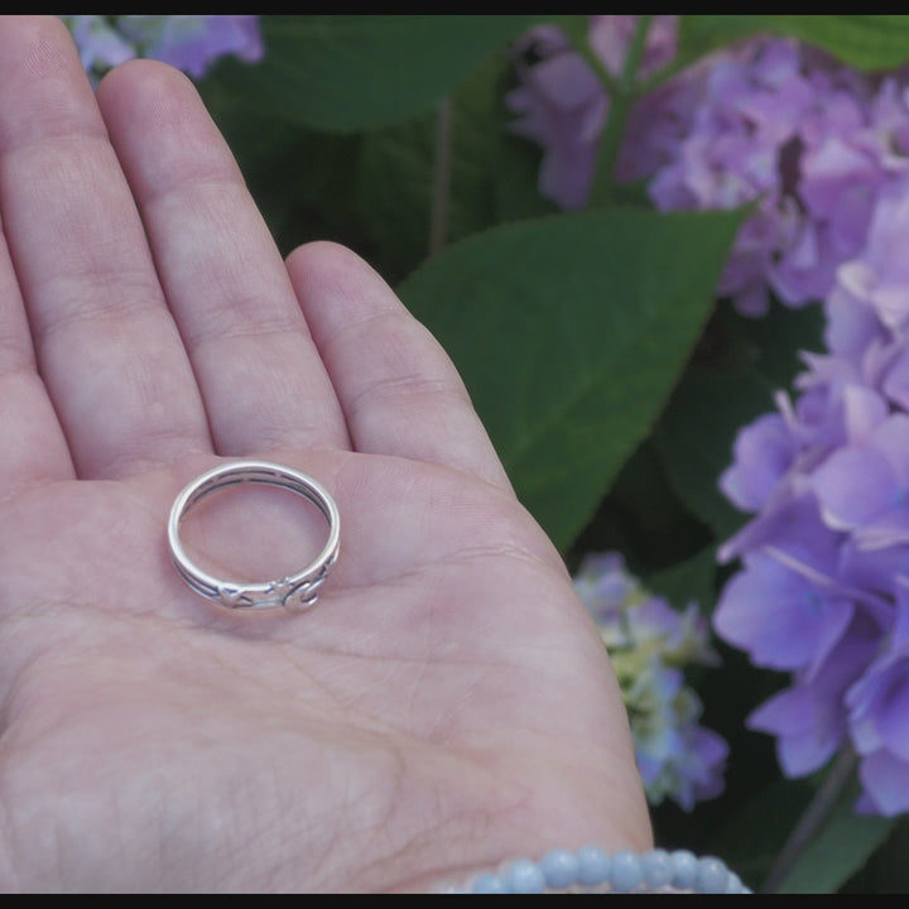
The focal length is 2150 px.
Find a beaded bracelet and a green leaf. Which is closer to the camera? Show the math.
Beaded bracelet: pixel (605, 874), depth ≈ 27.5 cm
Green leaf: pixel (573, 340), depth ≈ 37.6 cm
Compare the depths: 27.5 < 37.6
Closer: beaded bracelet
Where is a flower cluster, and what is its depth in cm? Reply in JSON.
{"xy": [655, 679], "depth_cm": 35.6}
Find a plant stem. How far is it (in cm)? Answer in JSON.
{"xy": [617, 114], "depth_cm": 39.4}
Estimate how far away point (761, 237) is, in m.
0.385
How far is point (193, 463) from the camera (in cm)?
33.3
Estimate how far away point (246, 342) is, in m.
0.347
